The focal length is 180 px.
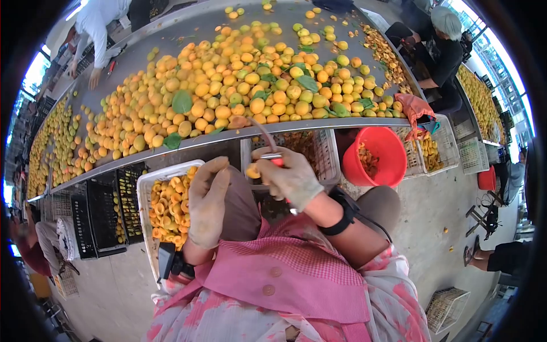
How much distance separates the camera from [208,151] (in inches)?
34.48

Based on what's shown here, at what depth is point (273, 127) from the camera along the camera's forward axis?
0.449 metres

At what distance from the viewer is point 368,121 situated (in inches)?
18.01

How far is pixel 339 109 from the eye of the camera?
44.5cm

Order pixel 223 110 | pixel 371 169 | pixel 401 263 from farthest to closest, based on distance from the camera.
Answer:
pixel 371 169 > pixel 223 110 > pixel 401 263

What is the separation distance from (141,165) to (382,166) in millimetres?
1392

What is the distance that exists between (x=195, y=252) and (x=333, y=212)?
0.233 meters

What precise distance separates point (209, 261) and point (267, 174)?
0.184 metres

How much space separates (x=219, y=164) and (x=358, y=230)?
0.849ft

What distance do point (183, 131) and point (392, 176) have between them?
84.8 centimetres

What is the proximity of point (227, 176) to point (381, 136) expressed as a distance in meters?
0.753

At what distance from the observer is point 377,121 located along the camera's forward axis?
46.0cm

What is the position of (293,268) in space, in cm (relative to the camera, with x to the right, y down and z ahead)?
(3.3, 13.5, 24.7)

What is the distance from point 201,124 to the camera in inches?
18.30

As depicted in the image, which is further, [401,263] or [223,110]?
[223,110]

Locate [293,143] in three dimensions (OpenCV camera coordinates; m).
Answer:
(0.108, -0.200, 0.895)

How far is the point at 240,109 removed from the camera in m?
0.448

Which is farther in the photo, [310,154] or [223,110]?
[310,154]

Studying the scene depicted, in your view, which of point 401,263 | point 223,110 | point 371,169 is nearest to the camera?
point 401,263

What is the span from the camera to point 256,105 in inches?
17.55

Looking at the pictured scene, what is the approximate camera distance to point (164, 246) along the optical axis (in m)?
0.239

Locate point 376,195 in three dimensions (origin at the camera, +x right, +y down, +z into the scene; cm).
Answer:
(27.7, 3.6, 40.7)

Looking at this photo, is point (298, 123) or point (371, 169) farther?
point (371, 169)
